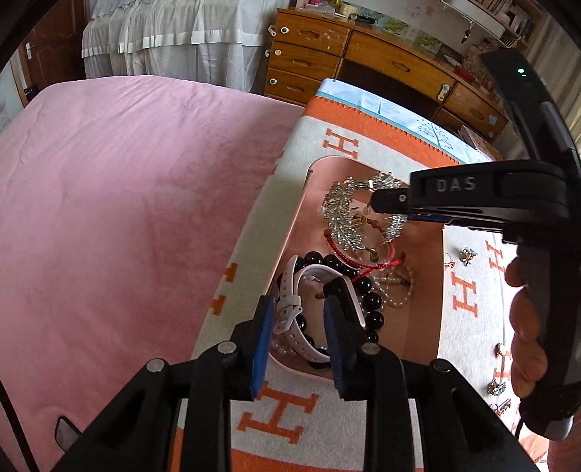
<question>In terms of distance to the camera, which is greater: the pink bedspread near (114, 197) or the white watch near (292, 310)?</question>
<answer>The pink bedspread</answer>
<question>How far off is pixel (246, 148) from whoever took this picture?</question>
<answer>43.1cm</answer>
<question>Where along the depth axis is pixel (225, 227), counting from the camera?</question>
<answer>34.7cm</answer>
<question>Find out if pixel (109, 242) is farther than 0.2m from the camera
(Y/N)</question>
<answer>Y</answer>
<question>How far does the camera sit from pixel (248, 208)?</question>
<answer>36.9cm</answer>
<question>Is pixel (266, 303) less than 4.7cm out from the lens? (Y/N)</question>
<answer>N</answer>
